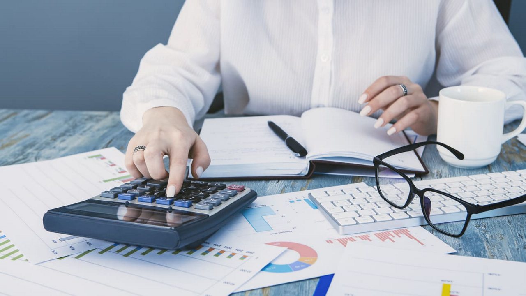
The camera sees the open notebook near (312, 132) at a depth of 34 in.
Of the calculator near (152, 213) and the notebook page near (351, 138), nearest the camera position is the calculator.
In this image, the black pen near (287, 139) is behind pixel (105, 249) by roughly 8 in.
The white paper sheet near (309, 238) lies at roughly 26 in from the camera.
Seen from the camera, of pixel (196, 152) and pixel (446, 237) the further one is pixel (196, 152).
